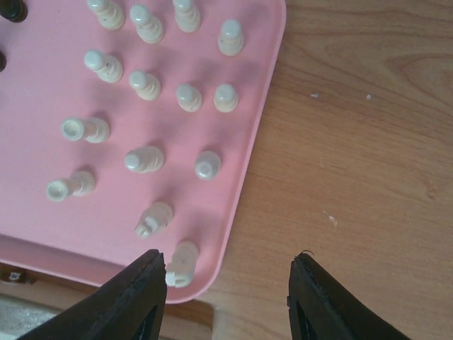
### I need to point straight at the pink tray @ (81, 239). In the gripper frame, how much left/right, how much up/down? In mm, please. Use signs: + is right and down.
-103, 54

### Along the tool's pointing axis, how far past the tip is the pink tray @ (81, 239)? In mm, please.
77

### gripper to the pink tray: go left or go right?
left

